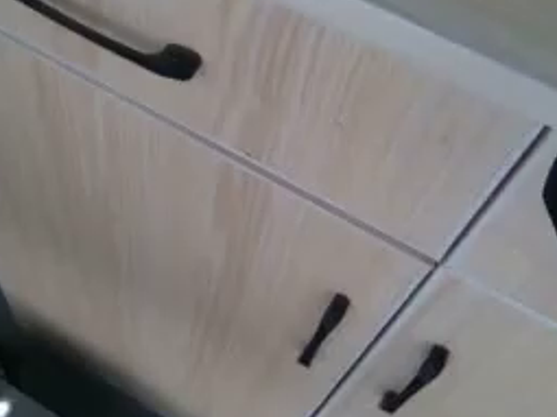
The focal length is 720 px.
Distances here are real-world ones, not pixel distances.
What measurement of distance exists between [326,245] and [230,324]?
0.276 m

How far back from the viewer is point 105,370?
4.066 ft

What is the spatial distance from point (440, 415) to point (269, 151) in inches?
13.84

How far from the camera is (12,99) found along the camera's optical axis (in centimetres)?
54.3

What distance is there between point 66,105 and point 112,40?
0.432 ft

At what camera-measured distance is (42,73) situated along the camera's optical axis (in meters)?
0.477

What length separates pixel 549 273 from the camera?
0.394 metres

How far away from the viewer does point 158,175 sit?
1.712 ft

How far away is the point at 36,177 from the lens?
66.7 centimetres

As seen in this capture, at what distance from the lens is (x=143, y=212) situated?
0.600m

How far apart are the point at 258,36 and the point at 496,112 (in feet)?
0.371

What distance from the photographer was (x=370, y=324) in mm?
557

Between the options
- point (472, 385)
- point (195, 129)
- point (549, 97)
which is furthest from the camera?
point (472, 385)

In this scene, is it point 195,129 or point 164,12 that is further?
point 195,129

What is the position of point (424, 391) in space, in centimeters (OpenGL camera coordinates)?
(12.5, -15.9, -62.3)

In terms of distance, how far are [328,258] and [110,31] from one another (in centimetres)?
21.3

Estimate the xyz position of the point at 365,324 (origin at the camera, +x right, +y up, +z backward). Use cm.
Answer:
(6.7, -9.1, -56.2)

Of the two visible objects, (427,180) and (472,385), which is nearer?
(427,180)

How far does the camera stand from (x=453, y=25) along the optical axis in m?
0.301

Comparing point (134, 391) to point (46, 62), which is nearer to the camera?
point (46, 62)

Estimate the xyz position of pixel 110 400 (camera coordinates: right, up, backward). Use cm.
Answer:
(-29.7, -33.9, -123.0)

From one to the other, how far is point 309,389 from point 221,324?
0.392ft

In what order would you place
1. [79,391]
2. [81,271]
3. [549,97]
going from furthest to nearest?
1. [79,391]
2. [81,271]
3. [549,97]
